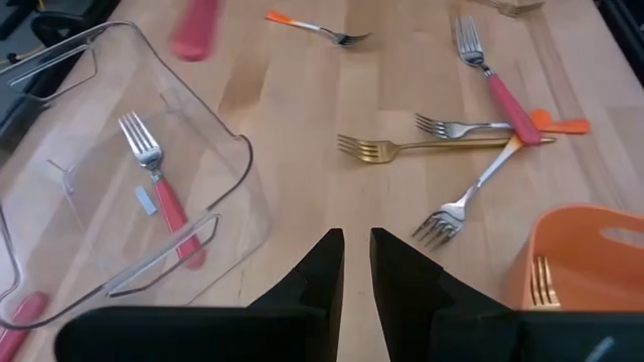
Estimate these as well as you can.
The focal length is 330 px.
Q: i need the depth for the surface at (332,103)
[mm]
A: 376
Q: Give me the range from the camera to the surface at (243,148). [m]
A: 0.35
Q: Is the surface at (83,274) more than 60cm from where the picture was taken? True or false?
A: false
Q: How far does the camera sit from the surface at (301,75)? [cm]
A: 40
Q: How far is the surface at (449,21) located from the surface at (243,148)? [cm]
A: 32
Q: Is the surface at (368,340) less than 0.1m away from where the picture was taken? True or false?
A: false
